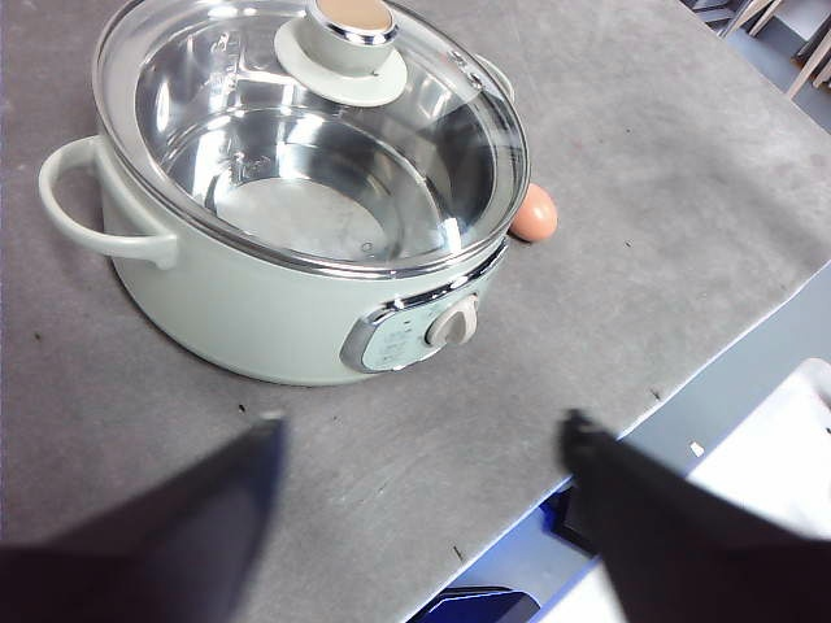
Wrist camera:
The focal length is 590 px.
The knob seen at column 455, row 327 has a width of 3 centimetres.
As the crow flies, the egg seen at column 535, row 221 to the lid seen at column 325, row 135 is 19 centimetres.
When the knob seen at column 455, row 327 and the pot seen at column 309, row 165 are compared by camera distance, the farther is the pot.
